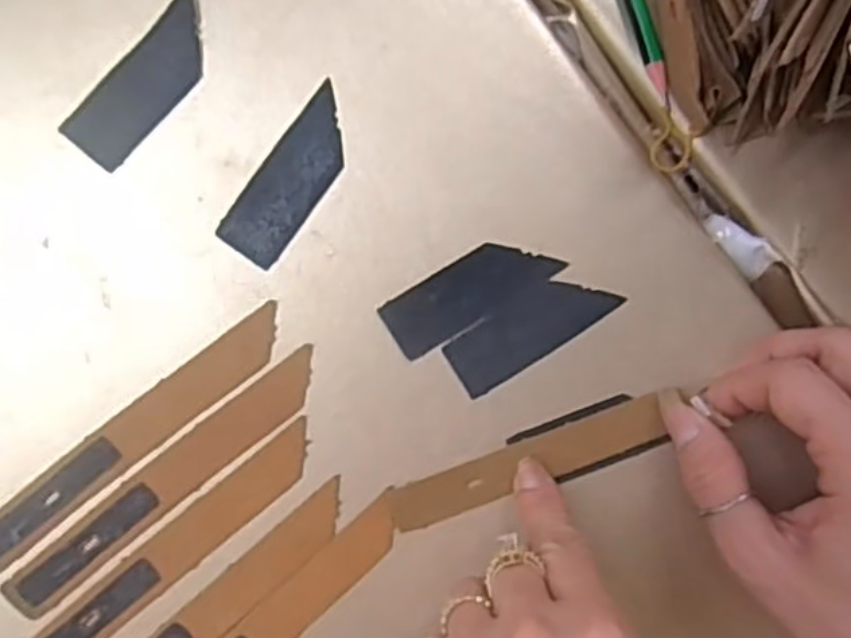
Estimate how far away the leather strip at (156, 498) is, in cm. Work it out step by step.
Endpoints: (13, 604), (310, 367)
True span ≈ 13.0 cm
Span in the image = √((310 − 13)² + (604 − 367)²) = 380 px
Focal length ≈ 850 px
Distance from the camera = focal length × true span ÷ span in the image = 850 × 13.0 ÷ 380 = 29.1 cm
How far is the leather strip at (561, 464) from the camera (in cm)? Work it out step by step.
Endpoints: (391, 516), (662, 417)
True span ≈ 10.4 cm
Span in the image = √((662 − 391)² + (516 − 417)²) = 289 px
Distance from the camera = focal length × true span ÷ span in the image = 850 × 10.4 ÷ 289 = 30.6 cm
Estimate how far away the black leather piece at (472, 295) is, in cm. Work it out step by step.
Endpoints: (400, 351), (554, 258)
True span ≈ 6.4 cm
Span in the image = √((554 − 400)² + (351 − 258)²) = 180 px
Distance from the camera = focal length × true span ÷ span in the image = 850 × 6.4 ÷ 180 = 30.2 cm
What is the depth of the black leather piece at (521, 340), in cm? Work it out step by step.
Endpoints: (464, 390), (615, 295)
True span ≈ 6.4 cm
Span in the image = √((615 − 464)² + (390 − 295)²) = 178 px
Distance from the camera = focal length × true span ÷ span in the image = 850 × 6.4 ÷ 178 = 30.6 cm
